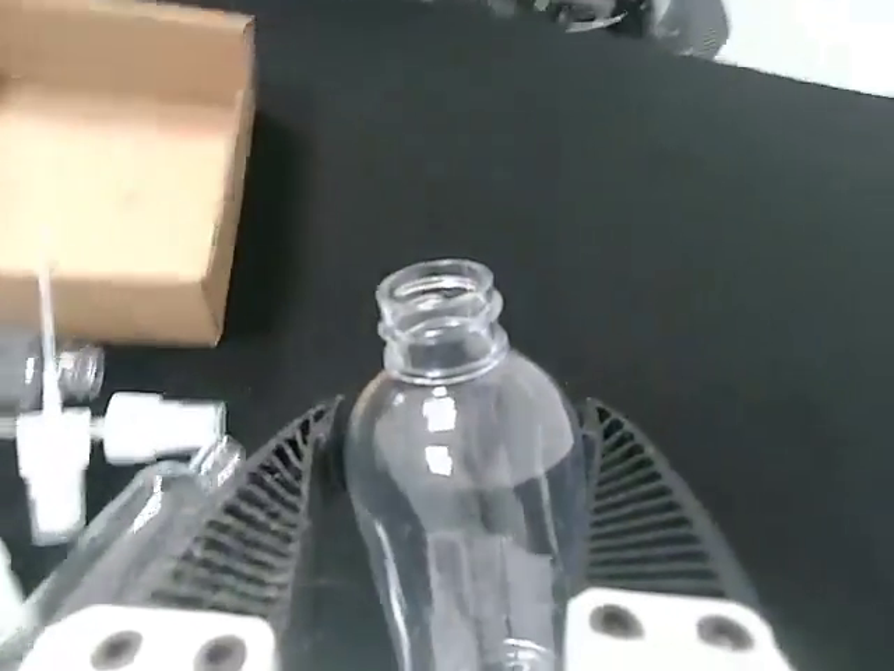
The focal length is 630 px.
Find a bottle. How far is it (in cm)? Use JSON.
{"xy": [464, 453], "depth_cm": 11.0}
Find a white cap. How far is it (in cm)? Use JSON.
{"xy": [147, 427], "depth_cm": 25.2}
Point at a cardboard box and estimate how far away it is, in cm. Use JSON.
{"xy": [129, 97], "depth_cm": 34.8}
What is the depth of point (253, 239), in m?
0.31
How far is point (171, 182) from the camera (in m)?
0.32
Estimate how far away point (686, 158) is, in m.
0.37
